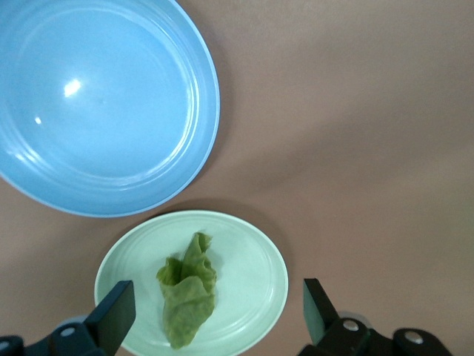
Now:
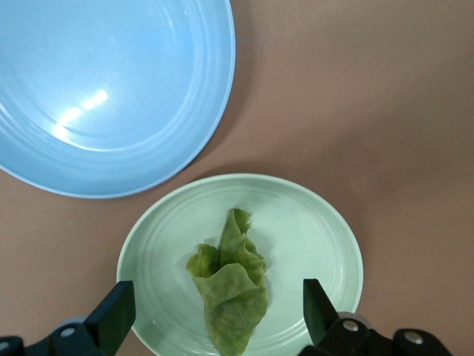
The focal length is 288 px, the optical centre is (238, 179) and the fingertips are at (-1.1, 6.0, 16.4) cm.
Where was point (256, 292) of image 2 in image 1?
[207, 298]
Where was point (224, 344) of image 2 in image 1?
[175, 336]
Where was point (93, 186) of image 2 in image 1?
[93, 207]
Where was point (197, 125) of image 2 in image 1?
[181, 170]
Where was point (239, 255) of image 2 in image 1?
[198, 269]
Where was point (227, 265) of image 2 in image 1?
[188, 277]
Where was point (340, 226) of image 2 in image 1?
[275, 255]
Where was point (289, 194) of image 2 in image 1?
[242, 227]
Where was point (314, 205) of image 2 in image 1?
[258, 238]
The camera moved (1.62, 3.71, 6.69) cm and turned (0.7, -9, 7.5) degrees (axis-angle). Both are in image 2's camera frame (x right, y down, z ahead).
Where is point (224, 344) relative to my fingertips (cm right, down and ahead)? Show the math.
Match in image 1: (175, 336)
Lens distortion: small
Without the rotation = (175, 336) rotated by (-0.7, 9, -7.5) degrees = (242, 342)
Shift in x = 242 − 224 = 18 px
Pixels from centre = 242 − 238 = 4 px
Depth = (focal length × move right − pixels from centre × move ahead) / shift = (288 × 1.62 − 4 × 6.69) / 18 = (466.56 − 26.76) / 18 = 439.8 / 18 = 24.4 cm
Right of the camera ≈ -1.3 cm
Down from the camera ≈ 14.2 cm
Offset = (right, down, depth) − fingertips = (-1.3, 14.2, 24.4) − (-1.1, 6.0, 16.4) = (-0.2, 8.2, 8.0) cm
Is that point where the fingertips would close? no
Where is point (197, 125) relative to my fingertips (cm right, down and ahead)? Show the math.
Match in image 1: (181, 170)
Lens distortion: small
Without the rotation = (181, 170) rotated by (-0.7, 9, -7.5) degrees = (226, 178)
Shift in y = 178 − 125 = 53 px
Pixels from centre = 178 − 179 = -1 px
Depth = (focal length × move down − pixels from centre × move ahead) / shift = (288 × 3.71 − (-1) × 6.69) / 53 = (1068.48 − (-6.69)) / 53 = 1075.17 / 53 = 20.3 cm
Right of the camera = (x − centre x) × depth / focal length = (197 − 238) × 20.3 / 288 = -2.9 cm
Down from the camera = (y − centre y) × depth / focal length = (125 − 179) × 20.3 / 288 = -3.8 cm
Offset = (right, down, depth) − fingertips = (-2.9, -3.8, 20.3) − (-1.1, 6.0, 16.4) = (-1.8, -9.8, 3.9) cm
Is that point where the fingertips would close? no
